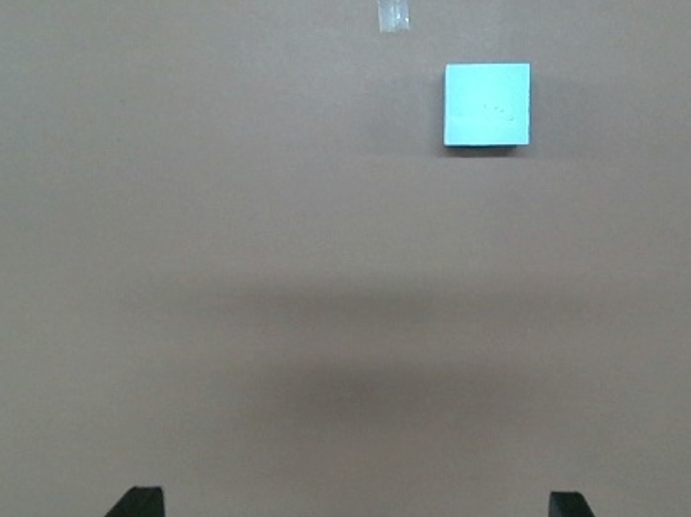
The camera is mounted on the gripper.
Query: Say the depth of the blue block located at column 486, row 94. Answer in a sentence.
Result: From the lens, the blue block located at column 486, row 94 is about 19.3 inches away.
Query: Is the blue block located at column 486, row 94 more than 5.3 inches in width?
Result: no
